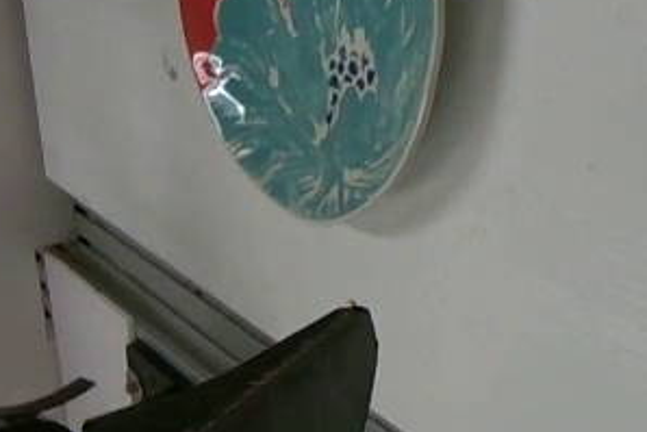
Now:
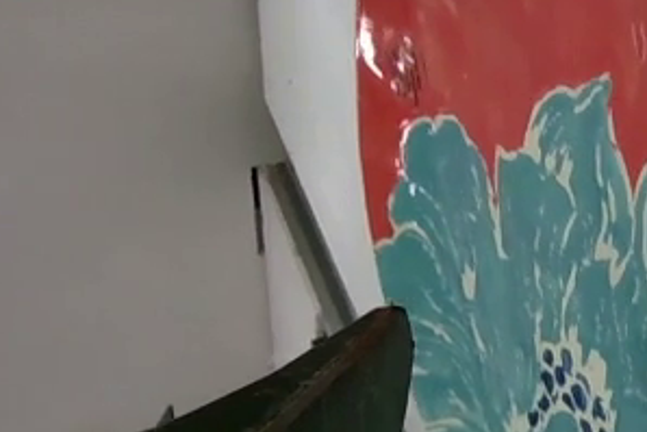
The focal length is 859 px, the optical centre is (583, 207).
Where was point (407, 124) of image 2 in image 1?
[217, 1]
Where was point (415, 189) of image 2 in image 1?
[228, 43]
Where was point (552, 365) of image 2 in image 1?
[335, 67]
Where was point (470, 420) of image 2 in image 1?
[288, 157]
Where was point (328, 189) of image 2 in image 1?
[132, 185]
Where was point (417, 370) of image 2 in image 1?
[245, 150]
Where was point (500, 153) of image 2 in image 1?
out of view
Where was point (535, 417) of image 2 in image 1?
[330, 116]
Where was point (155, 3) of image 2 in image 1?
out of view
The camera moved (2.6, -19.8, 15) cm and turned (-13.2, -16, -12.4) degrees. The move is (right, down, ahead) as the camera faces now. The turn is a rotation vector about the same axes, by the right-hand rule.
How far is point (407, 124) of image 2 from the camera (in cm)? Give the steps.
In image 1: (217, 1)
Lens distortion: small
With the camera's turn undone = (217, 1) rotated by (13.2, 16, 12.4) degrees = (529, -253)
Shift in y = -253 - 124 = -377 px
Pixels from centre = -253 - 207 = -460 px
Depth = (focal length · move down - pixels from centre · move ahead) / shift = (859 · (-19.8) - (-460) · 15) / (-377) = (-17008.2 - (-6900)) / (-377) = -10108.2 / (-377) = 26.8 cm
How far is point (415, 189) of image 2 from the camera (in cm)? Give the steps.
In image 1: (228, 43)
Lens distortion: small
With the camera's turn undone = (228, 43) rotated by (13.2, 16, 12.4) degrees = (532, -206)
Shift in y = -206 - 189 = -395 px
Pixels from centre = -206 - 207 = -413 px
Depth = (focal length · move down - pixels from centre · move ahead) / shift = (859 · (-19.8) - (-413) · 15) / (-395) = (-17008.2 - (-6195)) / (-395) = -10813.2 / (-395) = 27.4 cm
